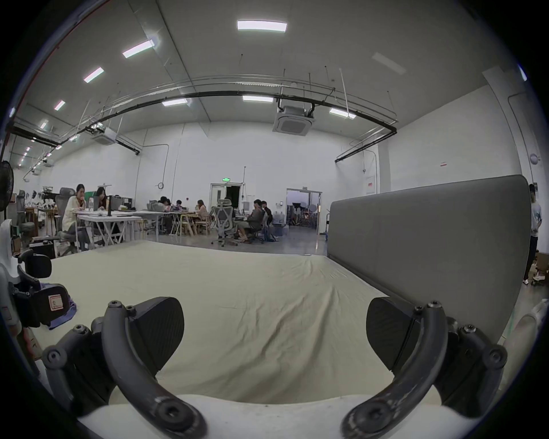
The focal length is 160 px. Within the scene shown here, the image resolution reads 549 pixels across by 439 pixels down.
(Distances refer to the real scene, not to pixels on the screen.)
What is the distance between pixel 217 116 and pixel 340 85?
5455 mm

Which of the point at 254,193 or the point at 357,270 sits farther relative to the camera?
the point at 254,193

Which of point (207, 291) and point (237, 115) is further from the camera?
point (237, 115)

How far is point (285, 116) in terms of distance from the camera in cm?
348.9

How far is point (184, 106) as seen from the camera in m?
5.155

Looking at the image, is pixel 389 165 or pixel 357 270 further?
pixel 389 165

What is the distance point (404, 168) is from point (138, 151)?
12.658 m

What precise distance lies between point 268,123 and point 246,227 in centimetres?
550.2

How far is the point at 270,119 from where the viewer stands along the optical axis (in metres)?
6.680

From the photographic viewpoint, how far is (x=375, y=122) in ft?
11.507

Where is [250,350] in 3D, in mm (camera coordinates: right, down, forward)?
(-61, 339, 330)

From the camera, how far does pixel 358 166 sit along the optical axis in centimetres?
754.2

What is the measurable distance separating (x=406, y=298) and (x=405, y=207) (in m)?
0.399

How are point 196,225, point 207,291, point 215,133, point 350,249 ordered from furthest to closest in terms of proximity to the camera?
point 215,133 > point 196,225 > point 350,249 > point 207,291

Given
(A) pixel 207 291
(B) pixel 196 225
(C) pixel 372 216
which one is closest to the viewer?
(A) pixel 207 291

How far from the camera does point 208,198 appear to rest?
6.831 m

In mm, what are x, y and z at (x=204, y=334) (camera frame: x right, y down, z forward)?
(-201, 329, 362)

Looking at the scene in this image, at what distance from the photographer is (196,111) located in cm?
493.6

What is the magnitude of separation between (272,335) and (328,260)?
997 mm

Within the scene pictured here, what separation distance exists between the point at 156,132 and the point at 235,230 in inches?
298.12

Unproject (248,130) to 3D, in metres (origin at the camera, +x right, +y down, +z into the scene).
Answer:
(-1.241, -4.217, 6.908)

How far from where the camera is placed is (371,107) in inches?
169.04

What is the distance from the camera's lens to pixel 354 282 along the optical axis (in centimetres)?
81.1
